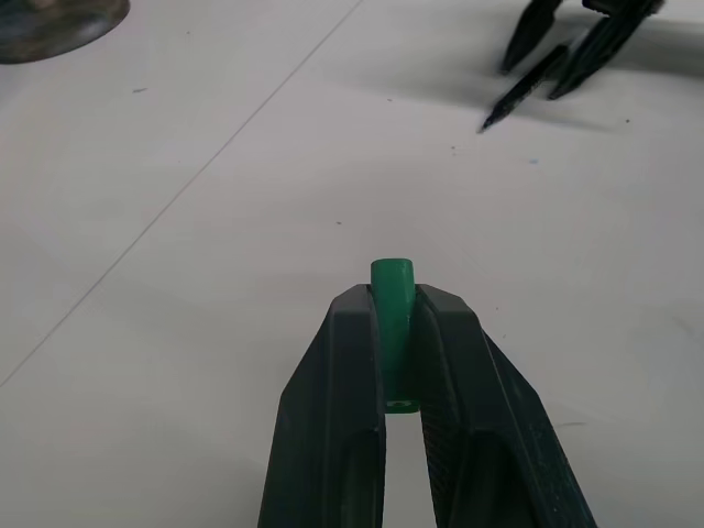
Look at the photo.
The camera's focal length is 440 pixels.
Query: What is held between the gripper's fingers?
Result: A small green cylinder, like a marker cap
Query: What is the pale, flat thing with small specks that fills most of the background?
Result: A white work surface, like a tabletop
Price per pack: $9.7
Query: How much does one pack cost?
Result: $9.7
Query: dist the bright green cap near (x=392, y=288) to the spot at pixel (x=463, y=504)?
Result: around 4.2cm
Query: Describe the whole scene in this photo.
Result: A dark two-fingered gripper holds a small green cylinder over a pale surface crossed by a thin diagonal line. At the top right there are dark pointed shapes, including a thin pen-like one, with shadows beside them. Part of a dark, rounded, shiny object shows in the top left corner.
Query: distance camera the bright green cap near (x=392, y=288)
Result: around 9.2cm
